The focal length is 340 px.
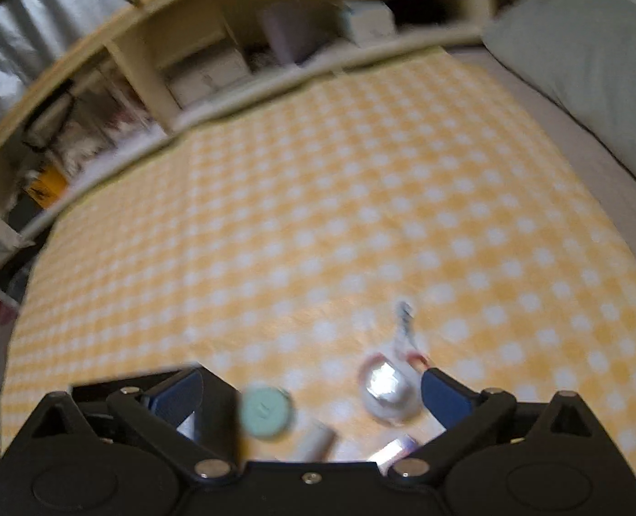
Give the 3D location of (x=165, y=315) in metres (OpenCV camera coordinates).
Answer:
(-0.192, 0.070, 0.394)

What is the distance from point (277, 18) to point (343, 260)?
1.718 feet

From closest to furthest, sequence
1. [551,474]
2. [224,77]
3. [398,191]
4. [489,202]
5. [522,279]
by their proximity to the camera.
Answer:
1. [551,474]
2. [522,279]
3. [489,202]
4. [398,191]
5. [224,77]

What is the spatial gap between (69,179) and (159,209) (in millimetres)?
435

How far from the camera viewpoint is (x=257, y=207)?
0.45 m

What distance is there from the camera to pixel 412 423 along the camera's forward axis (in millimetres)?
242

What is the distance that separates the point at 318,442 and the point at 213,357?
0.16 metres

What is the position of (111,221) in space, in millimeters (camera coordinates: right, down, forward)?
(-387, -77, 551)

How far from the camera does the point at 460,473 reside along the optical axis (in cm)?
4.9

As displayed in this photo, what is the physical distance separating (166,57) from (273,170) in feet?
1.31

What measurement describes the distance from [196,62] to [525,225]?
683mm

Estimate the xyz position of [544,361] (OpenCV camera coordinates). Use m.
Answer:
(0.192, 0.083, 0.230)

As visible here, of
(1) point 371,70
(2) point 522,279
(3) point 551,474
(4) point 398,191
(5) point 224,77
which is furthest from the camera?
(5) point 224,77

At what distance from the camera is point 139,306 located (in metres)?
0.42

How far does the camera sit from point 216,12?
54.8cm

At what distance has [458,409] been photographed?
3.59 inches

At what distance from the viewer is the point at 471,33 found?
1.709 ft

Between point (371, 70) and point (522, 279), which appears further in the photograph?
point (371, 70)

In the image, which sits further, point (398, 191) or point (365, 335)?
point (398, 191)

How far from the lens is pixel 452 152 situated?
39.0 cm

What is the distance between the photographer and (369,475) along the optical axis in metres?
0.05

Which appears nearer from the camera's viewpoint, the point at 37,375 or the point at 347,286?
the point at 347,286

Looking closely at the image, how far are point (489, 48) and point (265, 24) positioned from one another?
43.4 centimetres
